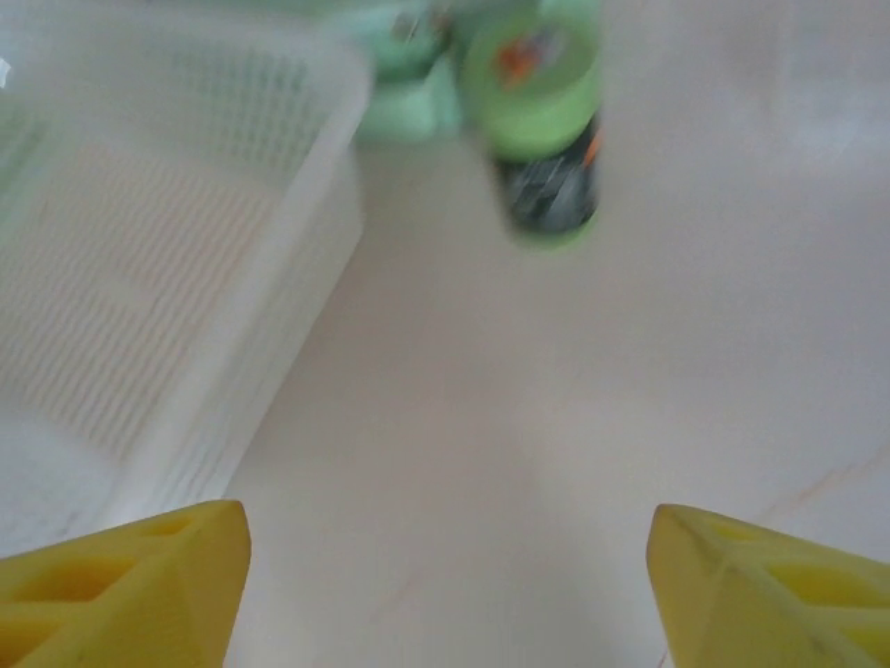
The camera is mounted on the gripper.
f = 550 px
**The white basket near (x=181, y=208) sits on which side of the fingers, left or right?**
Left, as far as I can tell.

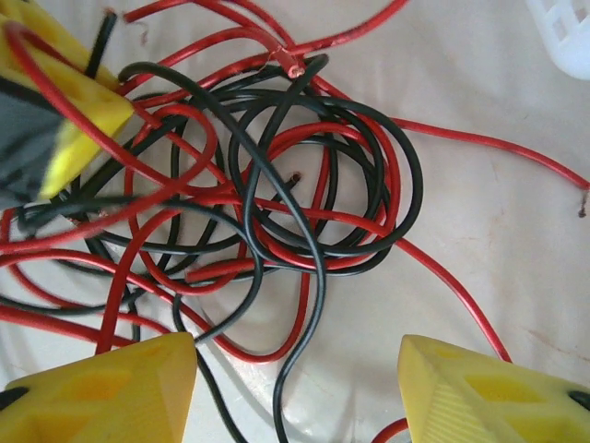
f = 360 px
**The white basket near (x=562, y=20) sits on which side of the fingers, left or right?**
Right, as far as I can tell.

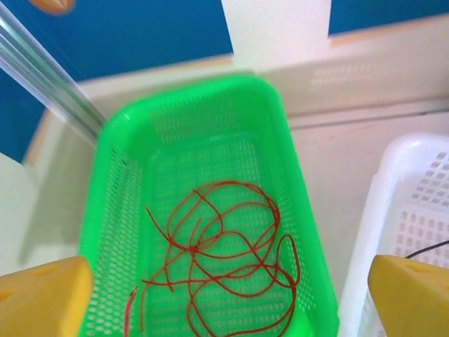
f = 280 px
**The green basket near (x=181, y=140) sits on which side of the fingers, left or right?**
Left, as far as I can tell.

